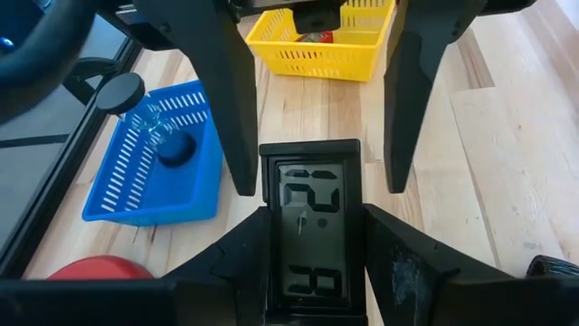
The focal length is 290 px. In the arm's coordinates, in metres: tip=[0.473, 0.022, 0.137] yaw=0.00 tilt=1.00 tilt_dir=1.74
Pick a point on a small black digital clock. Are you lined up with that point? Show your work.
Small black digital clock: at (311, 196)
Spot straight below the gripper: (318, 217)
Offset right in the picture: about 0.001 m
Offset up in the picture: about 0.002 m
Picture right, in the arm's axes = (cos(yaw), sin(yaw)) = (cos(0.00), sin(0.00)) = (1.000, 0.000)
Picture up, in the arm's axes = (-sin(yaw), cos(yaw)) = (0.000, 1.000)
Move = offset right * picture right + offset up * picture up = 0.001 * (1.000, 0.000) + 0.002 * (0.000, 1.000) = (0.001, 0.002) m
New position = tip + move = (0.473, 0.022) + (0.001, 0.002) = (0.474, 0.024) m
Distance to move = sqrt(0.001^2 + 0.002^2) = 0.002 m
Lined up (within 0.02 m)? 0.002 < 0.02, so yes
